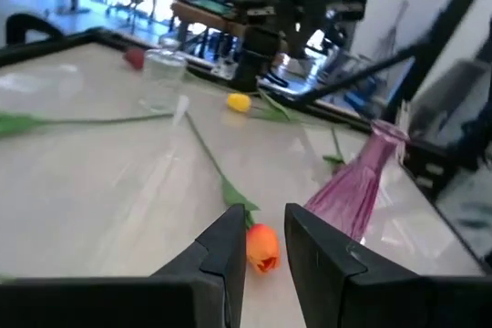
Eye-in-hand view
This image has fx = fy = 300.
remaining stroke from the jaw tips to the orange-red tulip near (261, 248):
120 millimeters
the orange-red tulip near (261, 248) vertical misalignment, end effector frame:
98 millimeters down
